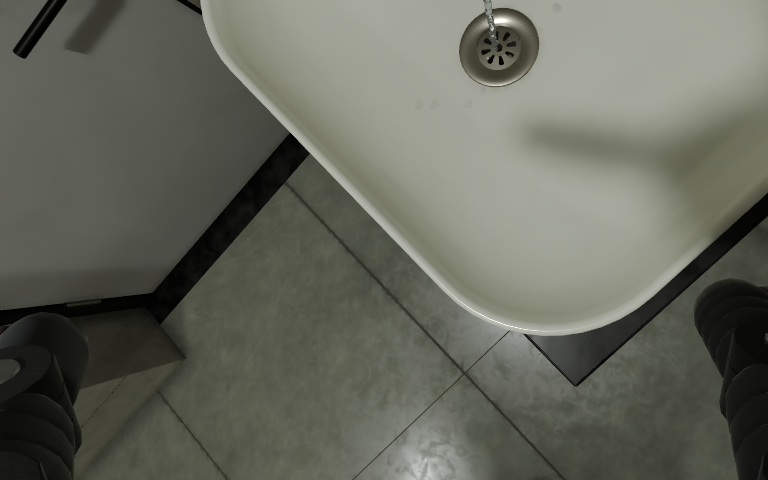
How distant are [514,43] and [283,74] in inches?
9.13

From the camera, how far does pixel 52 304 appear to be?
1311 mm

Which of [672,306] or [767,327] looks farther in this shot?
[672,306]

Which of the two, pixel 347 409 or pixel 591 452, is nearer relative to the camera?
pixel 591 452

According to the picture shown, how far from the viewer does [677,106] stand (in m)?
0.51

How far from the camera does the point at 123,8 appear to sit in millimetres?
862

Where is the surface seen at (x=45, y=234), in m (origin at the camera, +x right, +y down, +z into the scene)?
(-0.616, -0.010, 1.112)

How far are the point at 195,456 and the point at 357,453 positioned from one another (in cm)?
44.9

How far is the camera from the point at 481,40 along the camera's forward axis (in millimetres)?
577

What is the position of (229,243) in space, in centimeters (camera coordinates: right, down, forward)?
(-39.3, 0.9, 155.4)

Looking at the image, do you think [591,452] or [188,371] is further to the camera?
[188,371]

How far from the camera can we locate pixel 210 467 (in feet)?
5.14

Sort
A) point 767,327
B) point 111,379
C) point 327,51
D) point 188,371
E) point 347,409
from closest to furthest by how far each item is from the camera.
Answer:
point 767,327
point 327,51
point 111,379
point 347,409
point 188,371

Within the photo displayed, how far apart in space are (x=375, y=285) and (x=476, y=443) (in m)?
0.42

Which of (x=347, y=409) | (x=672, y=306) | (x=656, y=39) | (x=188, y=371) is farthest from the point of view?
(x=188, y=371)

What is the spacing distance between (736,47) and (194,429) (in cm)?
148.6

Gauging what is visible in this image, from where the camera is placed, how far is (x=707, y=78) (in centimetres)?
50.4

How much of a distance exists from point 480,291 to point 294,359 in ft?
3.53

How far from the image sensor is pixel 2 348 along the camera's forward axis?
119 millimetres

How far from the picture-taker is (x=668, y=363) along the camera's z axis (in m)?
1.25

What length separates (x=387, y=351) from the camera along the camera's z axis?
56.16 inches

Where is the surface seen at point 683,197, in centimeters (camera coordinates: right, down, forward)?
(23.8, -3.4, 48.6)

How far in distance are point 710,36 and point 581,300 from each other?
0.24 metres
